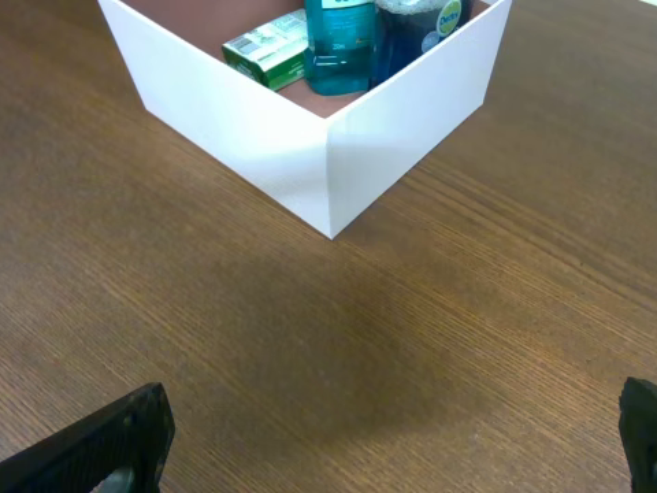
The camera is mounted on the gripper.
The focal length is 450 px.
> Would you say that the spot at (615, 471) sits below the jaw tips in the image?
Yes
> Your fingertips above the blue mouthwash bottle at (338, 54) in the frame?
No
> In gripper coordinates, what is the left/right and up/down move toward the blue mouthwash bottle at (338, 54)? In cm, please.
Left 3.7 centimetres, then up 6.3 centimetres
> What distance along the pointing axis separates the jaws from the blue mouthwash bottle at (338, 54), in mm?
Roughly 295 millimetres
